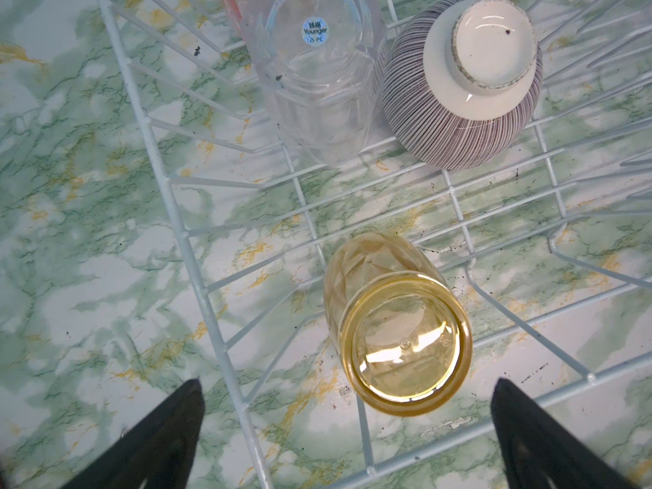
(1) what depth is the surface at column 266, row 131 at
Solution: Approximately 0.248 meters.
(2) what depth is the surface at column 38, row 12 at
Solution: Approximately 0.250 meters.
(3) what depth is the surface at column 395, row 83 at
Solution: Approximately 0.192 meters.
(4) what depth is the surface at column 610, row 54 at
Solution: Approximately 0.229 meters.
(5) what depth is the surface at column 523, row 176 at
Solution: Approximately 0.240 meters.
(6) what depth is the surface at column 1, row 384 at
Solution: Approximately 0.271 meters.
